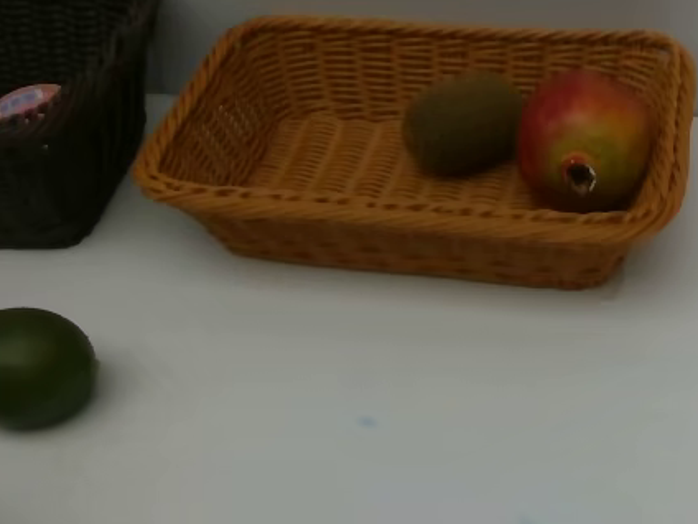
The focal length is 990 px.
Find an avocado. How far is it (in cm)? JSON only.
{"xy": [15, 369], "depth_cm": 48.4}
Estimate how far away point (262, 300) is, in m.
0.572
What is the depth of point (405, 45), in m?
0.652
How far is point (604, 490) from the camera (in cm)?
46.0
